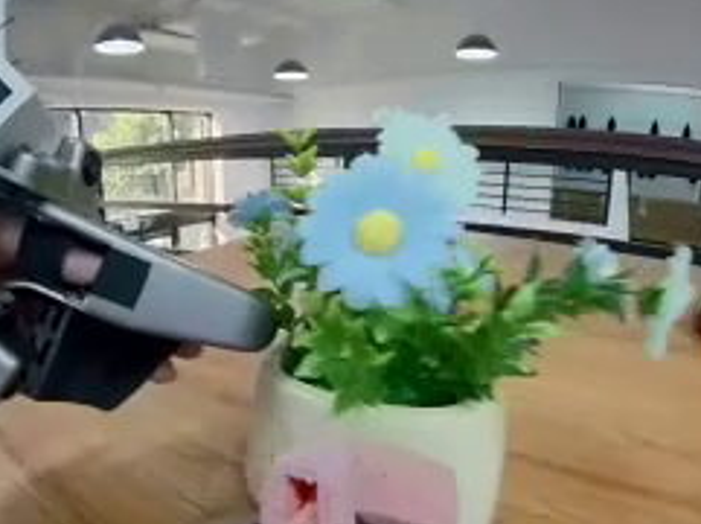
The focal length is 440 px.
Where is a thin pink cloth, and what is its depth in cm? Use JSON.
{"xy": [312, 499], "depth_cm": 8.7}
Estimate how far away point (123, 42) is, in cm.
381.3
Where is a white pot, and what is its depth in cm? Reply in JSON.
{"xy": [295, 414], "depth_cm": 17.8}
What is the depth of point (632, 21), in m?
4.343
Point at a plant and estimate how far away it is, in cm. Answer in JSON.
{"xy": [405, 275], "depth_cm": 15.2}
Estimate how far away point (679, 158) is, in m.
0.690
